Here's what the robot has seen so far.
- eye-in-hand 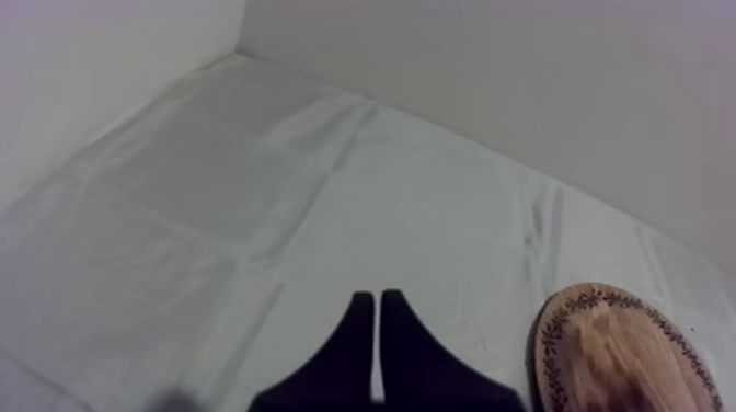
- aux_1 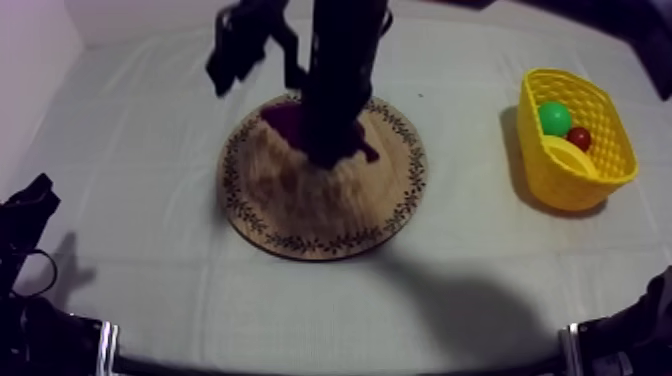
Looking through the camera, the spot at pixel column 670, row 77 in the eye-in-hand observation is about 0.459 m away.
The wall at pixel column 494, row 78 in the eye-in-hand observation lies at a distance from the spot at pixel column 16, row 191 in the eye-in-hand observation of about 0.613 m.
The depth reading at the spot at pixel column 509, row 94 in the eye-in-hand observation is 0.563 m.
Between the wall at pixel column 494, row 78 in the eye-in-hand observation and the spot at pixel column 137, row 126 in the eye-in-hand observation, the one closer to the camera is the spot at pixel column 137, row 126 in the eye-in-hand observation.
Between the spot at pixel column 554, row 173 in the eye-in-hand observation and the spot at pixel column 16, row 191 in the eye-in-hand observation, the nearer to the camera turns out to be the spot at pixel column 16, row 191 in the eye-in-hand observation.
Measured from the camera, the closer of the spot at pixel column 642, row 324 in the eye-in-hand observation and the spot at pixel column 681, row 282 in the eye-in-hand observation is the spot at pixel column 642, row 324 in the eye-in-hand observation.
